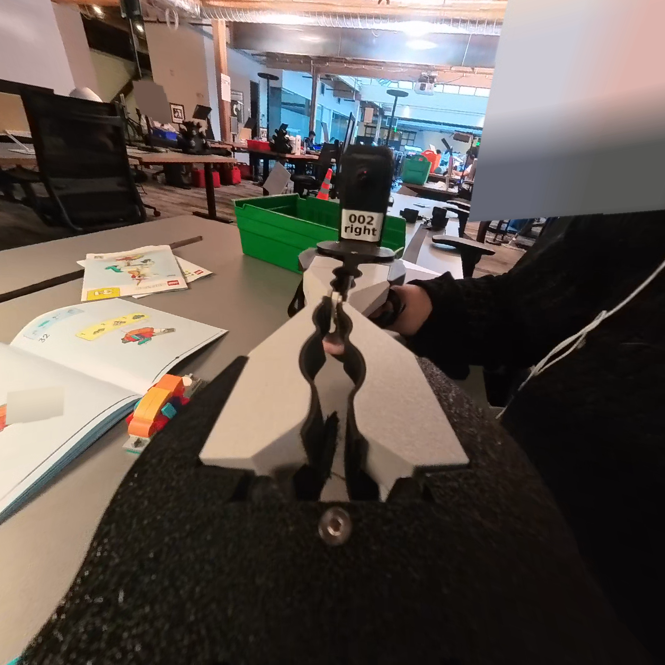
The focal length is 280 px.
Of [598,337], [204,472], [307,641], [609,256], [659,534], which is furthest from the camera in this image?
[609,256]

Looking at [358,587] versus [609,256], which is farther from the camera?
[609,256]

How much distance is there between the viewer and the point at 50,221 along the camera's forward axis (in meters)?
1.63

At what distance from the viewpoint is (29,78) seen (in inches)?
182.44

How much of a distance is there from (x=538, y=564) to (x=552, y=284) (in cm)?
32.2

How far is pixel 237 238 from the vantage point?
0.66 metres

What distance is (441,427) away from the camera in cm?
7.2

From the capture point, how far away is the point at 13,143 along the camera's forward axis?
6.527ft

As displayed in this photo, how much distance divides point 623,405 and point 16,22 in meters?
8.19

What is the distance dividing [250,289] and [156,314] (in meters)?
0.14

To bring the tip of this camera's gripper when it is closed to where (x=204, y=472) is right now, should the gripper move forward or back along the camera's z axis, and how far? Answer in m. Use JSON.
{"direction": "back", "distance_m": 0.090}

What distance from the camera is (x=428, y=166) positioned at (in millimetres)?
3511

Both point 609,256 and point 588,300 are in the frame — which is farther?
point 588,300

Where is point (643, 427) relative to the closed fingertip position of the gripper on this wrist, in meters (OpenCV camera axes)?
(0.172, 0.068, 0.002)

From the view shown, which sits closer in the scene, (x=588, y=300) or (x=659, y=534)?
(x=659, y=534)

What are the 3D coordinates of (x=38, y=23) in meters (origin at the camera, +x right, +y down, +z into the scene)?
(-4.792, -5.035, 4.544)

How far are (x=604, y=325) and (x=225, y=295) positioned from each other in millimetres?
429

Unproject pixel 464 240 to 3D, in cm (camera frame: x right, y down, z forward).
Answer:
(52.1, -36.2, 110.3)

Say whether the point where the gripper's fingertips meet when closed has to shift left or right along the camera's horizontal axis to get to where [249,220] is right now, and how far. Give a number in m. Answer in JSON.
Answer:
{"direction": "left", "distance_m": 0.155}

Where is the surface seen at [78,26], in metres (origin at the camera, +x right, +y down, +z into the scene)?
(-4.478, -5.392, 4.911)

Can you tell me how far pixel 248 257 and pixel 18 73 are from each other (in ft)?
24.48

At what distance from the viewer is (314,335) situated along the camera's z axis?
0.11 meters

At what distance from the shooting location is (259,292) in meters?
0.45

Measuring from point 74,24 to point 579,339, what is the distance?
8.55 metres

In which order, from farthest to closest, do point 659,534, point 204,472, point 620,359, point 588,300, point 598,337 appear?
point 588,300
point 598,337
point 620,359
point 659,534
point 204,472

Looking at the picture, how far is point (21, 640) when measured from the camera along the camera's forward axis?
0.13m

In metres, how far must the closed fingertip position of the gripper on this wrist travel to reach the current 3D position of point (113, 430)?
0.21
